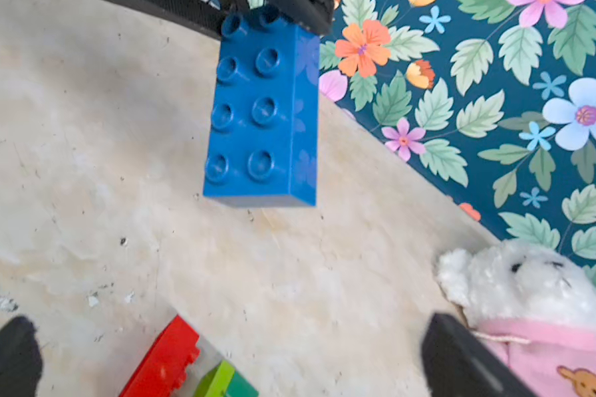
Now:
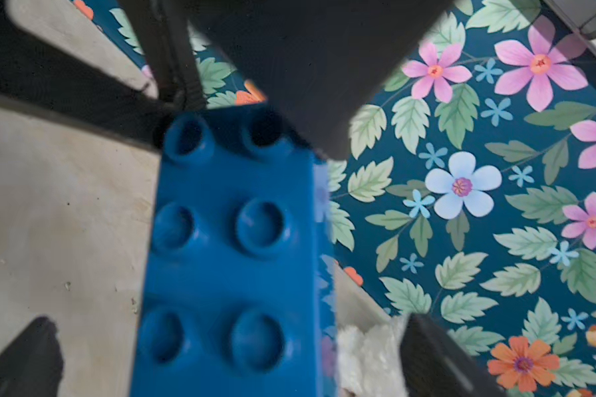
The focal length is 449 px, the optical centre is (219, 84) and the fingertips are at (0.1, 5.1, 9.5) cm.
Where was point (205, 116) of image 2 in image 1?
[237, 8]
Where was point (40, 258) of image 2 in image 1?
[174, 175]
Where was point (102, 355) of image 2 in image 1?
[226, 245]
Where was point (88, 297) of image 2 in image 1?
[212, 205]
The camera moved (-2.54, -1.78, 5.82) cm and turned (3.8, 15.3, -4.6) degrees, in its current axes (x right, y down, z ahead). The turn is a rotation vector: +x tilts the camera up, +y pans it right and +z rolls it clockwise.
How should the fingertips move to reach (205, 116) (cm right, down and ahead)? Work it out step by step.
In image 1: (237, 8)
Lens distortion: small, but non-square pixels can throw off triangulation
Depth ≈ 8.2 cm
Right of the camera = (x − centre x) × depth ÷ focal length = (205 − 219) × 8.2 ÷ 449 = -0.3 cm
Down from the camera = (y − centre y) × depth ÷ focal length = (116 − 84) × 8.2 ÷ 449 = 0.6 cm
Offset = (right, down, depth) − fingertips = (-0.3, 0.6, 8.2) − (0.1, 5.1, 9.5) = (-0.4, -4.5, -1.3) cm
Would closing now pinch that exact spot? no
